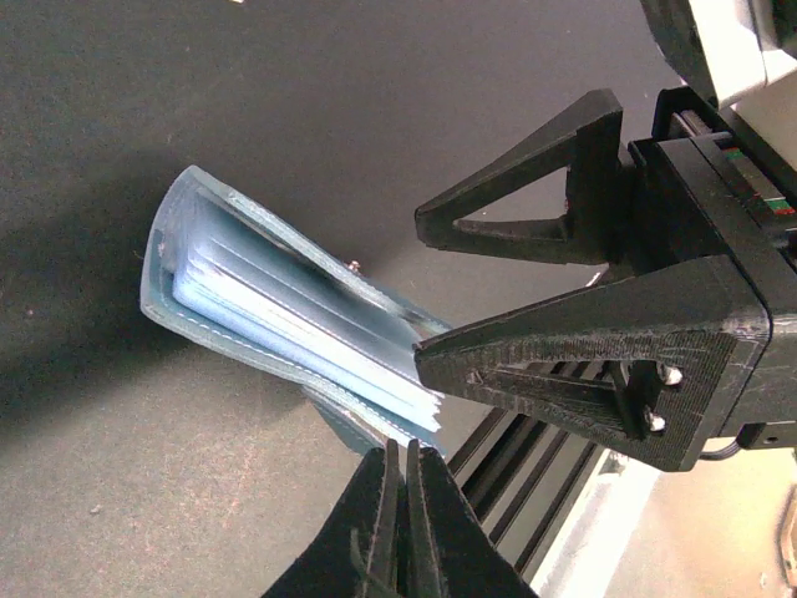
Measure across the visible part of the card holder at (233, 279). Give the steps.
Actual span ≈ 9.6 cm
Opposite edges: (152, 228), (437, 410)
Span in the image = √((437 − 152)² + (410 − 228)²) = 338 px
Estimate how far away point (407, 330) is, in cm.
14.9
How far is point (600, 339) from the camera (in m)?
0.109
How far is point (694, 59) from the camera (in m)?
0.114
